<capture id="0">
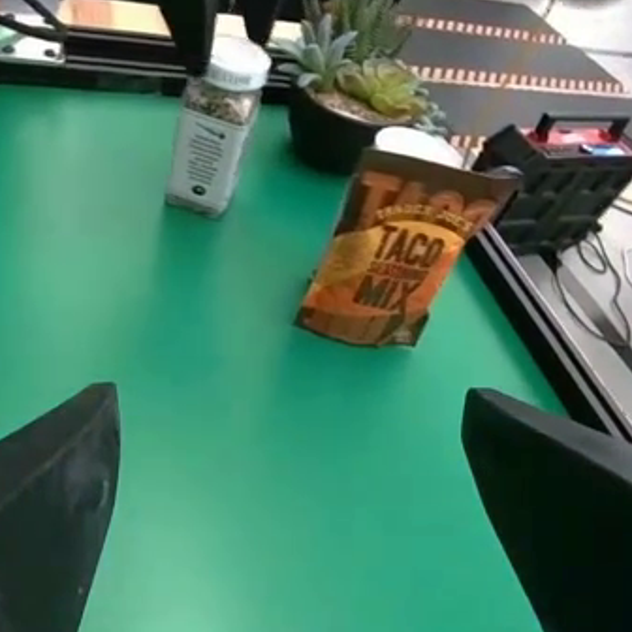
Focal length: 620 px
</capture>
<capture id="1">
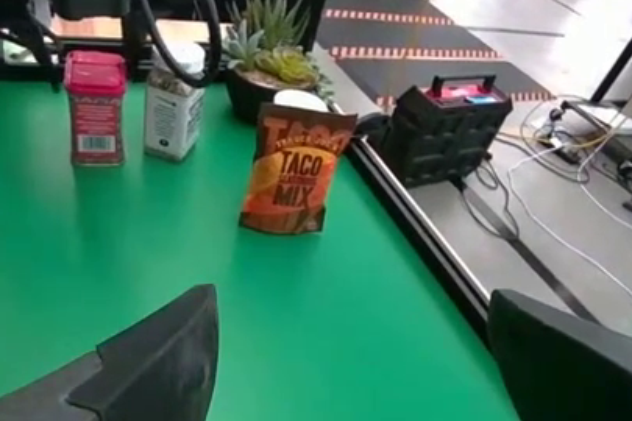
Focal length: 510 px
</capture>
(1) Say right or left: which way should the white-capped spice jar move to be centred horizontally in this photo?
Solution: Right
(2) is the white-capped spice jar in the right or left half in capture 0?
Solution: Left
